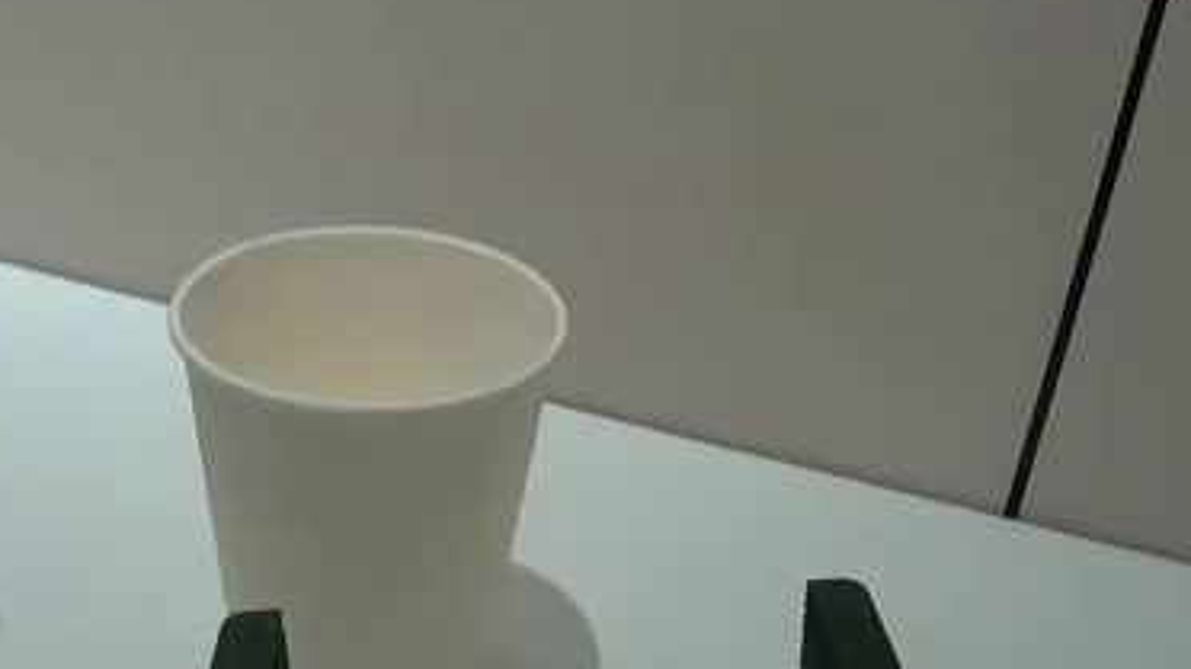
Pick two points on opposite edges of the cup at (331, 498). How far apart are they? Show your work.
Real size ≈ 7.6 cm
Edge pixels: (213, 523), (530, 458)
Size in pixels = √((530 - 213)² + (523 - 458)²) = 324 px
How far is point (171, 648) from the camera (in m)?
0.363
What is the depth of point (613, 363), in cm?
48.0
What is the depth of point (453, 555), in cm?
29.9
